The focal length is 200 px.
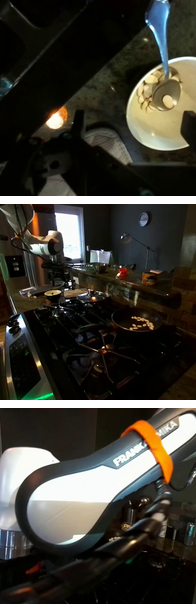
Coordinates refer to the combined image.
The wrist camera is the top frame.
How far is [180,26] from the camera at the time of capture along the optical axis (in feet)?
0.813

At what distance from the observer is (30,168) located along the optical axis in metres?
0.090

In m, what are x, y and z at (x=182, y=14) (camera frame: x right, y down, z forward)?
(0.102, -0.101, 0.243)

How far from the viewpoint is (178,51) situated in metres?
0.259

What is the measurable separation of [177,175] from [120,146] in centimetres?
21.4

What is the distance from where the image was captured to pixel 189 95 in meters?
0.276

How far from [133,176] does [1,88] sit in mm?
184

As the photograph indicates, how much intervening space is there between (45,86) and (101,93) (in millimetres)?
75

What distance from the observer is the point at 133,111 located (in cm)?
26.8

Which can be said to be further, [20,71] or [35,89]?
[35,89]

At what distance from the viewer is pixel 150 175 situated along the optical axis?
0.089 meters

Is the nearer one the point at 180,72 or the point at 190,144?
the point at 190,144

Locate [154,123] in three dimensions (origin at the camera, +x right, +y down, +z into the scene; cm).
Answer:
(8.0, 3.6, 28.4)

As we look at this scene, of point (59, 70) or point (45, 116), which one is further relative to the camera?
point (45, 116)

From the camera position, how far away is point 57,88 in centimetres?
26.3

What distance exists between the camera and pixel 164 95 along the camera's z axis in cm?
27.1

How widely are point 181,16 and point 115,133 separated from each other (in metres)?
0.177
